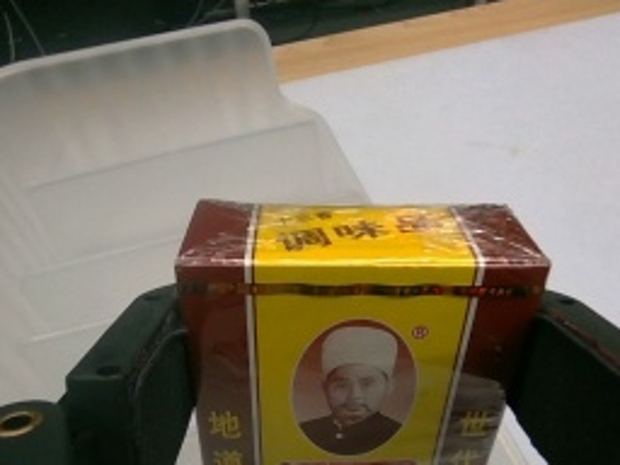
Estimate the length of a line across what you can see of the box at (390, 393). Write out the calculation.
True size ~ 5.0 cm
Endpoints: (196, 389), (501, 396)
Apparent size = sqrt((501 - 196)**2 + (396 - 389)**2) = 305 px
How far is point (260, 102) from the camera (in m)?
0.247
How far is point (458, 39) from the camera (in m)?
0.418
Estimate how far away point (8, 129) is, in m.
0.213
